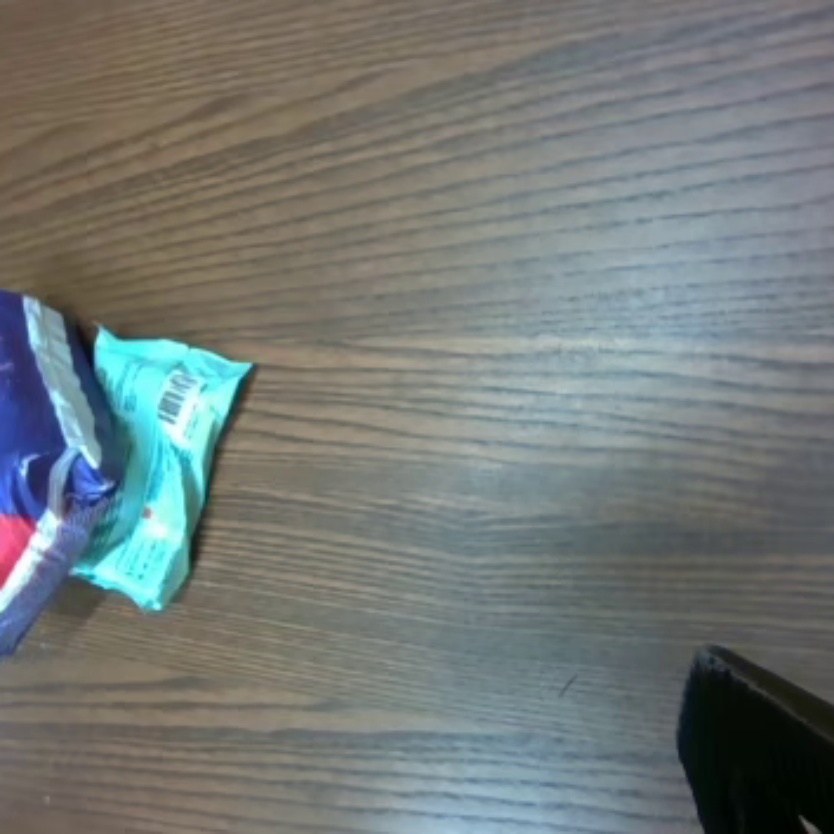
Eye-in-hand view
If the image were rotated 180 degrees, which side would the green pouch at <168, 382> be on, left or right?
Right
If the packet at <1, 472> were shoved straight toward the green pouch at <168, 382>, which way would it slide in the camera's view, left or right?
Right
